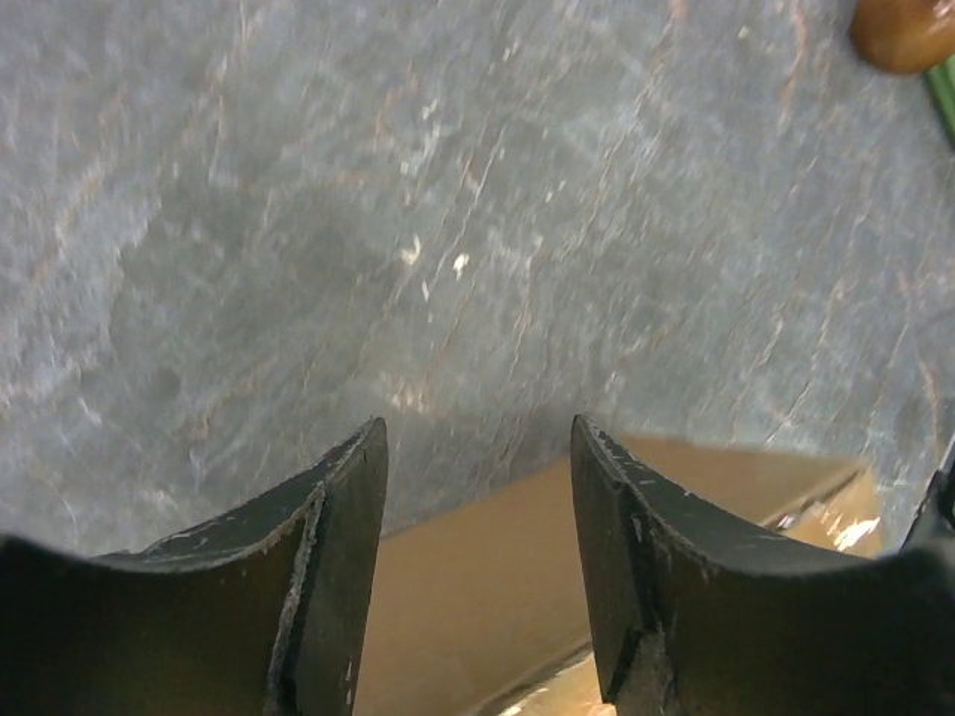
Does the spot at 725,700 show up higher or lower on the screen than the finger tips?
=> lower
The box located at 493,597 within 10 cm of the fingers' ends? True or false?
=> true
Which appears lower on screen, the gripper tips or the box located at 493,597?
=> the box located at 493,597
